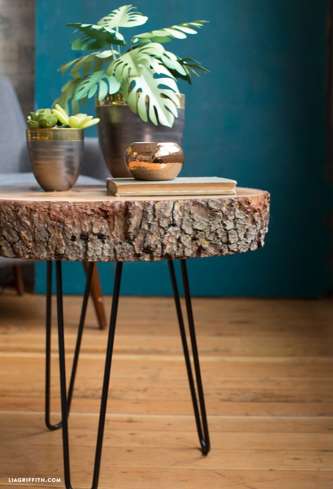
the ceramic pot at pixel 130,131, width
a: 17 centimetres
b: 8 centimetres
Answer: a
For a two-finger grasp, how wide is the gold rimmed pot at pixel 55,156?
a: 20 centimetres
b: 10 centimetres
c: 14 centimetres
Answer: b
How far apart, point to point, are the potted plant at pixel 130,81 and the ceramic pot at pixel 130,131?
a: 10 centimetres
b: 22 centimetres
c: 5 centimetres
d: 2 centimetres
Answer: a
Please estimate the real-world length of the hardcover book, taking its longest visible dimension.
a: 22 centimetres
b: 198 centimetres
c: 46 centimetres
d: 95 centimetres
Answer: a
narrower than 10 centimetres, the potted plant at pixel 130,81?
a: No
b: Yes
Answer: a
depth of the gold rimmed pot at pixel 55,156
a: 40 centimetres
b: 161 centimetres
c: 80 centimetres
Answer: b
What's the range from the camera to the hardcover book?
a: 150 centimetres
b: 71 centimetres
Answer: a
